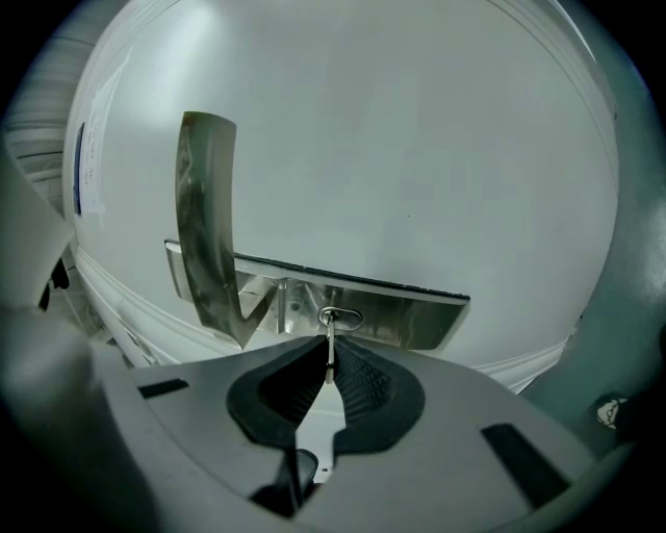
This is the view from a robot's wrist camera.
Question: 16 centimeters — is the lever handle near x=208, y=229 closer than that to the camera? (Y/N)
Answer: Y

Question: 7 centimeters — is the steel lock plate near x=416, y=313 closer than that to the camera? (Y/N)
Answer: N

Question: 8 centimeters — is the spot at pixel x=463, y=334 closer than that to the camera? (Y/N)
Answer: N

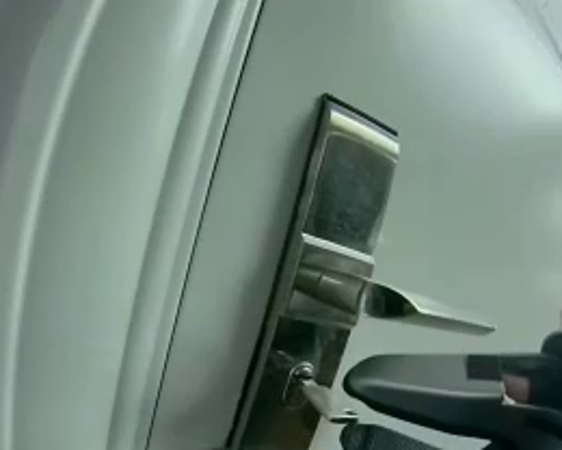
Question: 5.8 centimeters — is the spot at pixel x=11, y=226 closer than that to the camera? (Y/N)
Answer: N

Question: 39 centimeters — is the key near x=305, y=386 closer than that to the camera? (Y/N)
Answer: Y

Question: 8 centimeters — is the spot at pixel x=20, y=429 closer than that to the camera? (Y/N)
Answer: N

